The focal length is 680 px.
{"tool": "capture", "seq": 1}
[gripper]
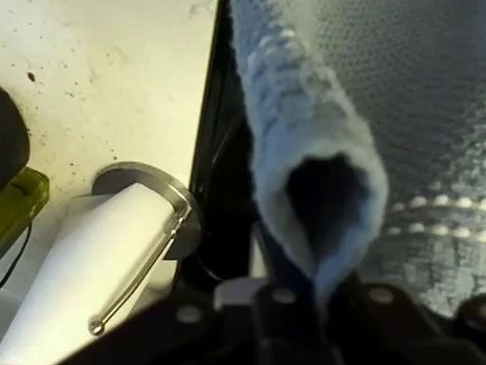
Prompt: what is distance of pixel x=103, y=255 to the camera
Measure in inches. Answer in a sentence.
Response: That's 31.5 inches.

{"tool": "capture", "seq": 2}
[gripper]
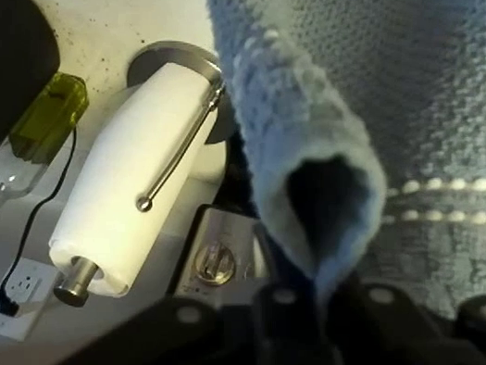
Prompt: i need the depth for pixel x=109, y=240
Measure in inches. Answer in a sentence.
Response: That's 28.3 inches.

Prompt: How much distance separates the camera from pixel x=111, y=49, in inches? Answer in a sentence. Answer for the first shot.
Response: It's roughly 30.2 inches from the lens.

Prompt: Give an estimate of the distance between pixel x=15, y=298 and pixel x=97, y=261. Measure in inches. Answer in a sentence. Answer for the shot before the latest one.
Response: It comes to 10.6 inches.

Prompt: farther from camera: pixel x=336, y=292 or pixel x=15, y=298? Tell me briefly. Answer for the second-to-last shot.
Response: Pixel x=15, y=298, by depth.

